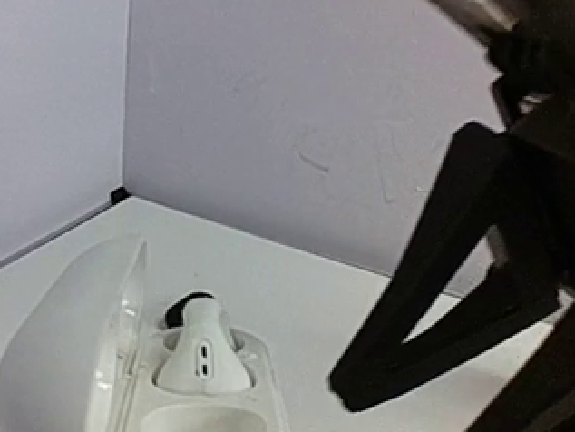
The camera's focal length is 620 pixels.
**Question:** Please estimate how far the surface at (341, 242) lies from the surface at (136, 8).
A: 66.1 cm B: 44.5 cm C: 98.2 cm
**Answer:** B

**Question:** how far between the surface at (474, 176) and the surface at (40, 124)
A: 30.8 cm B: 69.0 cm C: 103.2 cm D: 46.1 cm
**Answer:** B

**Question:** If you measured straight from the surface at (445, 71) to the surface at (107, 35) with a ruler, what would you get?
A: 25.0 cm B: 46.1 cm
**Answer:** B

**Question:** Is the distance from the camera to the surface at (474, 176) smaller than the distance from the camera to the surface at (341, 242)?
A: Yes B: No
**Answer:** A

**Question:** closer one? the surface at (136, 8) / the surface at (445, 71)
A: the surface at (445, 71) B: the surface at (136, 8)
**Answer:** A

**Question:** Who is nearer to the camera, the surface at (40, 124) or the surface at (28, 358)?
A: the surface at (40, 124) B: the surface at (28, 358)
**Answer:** B

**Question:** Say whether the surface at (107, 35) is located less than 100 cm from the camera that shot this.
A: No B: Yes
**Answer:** B

